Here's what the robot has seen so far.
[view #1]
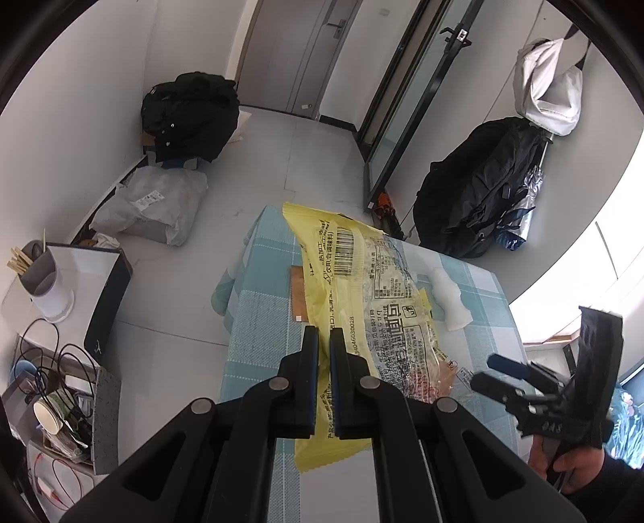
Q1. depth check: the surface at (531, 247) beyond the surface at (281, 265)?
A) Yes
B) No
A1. A)

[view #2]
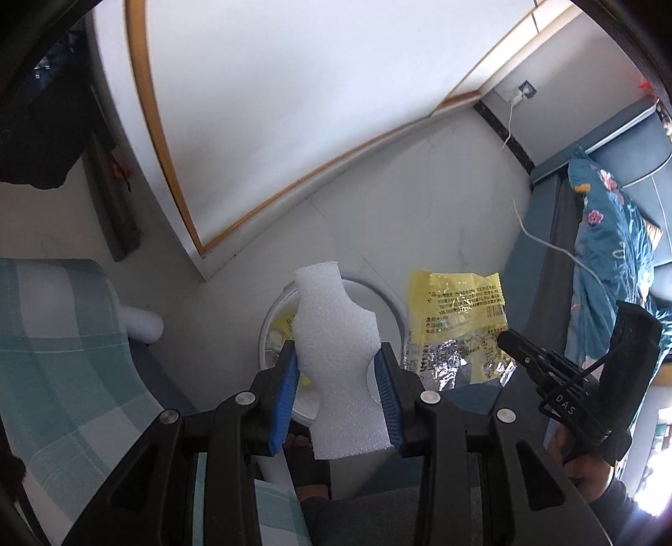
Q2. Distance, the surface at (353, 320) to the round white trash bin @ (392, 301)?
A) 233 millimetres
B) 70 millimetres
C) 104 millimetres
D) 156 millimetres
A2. A)

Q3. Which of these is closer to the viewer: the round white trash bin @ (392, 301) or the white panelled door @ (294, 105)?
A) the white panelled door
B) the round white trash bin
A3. A)

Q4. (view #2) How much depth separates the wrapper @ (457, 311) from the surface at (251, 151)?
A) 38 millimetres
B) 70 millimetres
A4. B)

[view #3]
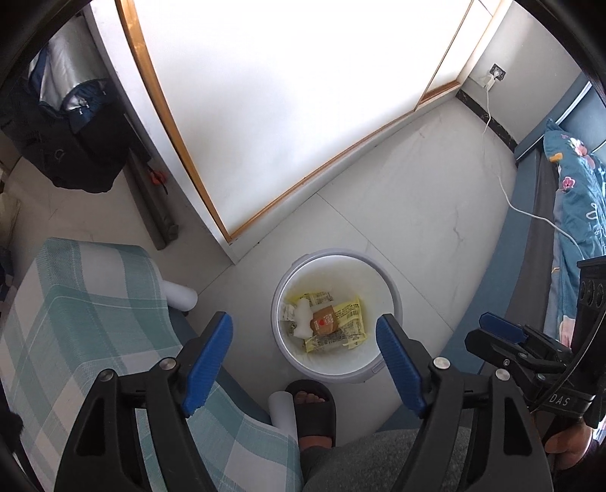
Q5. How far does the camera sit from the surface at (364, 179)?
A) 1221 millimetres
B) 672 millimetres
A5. B)

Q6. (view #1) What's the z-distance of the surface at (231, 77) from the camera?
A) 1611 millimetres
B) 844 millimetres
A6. A)

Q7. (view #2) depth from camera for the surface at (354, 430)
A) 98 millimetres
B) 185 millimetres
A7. A)

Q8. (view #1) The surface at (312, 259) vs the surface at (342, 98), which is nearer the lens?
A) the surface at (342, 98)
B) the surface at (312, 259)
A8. B)

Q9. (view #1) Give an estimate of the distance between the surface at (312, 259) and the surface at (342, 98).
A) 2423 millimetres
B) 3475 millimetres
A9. A)

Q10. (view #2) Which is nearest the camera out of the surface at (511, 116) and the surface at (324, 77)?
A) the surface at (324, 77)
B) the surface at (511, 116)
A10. A)

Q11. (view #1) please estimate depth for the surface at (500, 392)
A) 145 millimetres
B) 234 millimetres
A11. A)

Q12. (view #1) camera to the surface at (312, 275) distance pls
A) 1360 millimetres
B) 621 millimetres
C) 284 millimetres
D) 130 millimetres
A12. D)

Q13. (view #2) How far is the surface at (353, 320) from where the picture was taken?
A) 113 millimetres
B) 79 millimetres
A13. A)

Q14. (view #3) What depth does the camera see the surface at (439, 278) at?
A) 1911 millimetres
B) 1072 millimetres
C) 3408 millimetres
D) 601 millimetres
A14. D)

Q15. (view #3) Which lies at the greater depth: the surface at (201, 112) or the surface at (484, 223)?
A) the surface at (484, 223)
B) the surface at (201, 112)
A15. A)

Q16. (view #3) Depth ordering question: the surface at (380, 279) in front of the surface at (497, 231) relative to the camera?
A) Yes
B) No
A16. A)

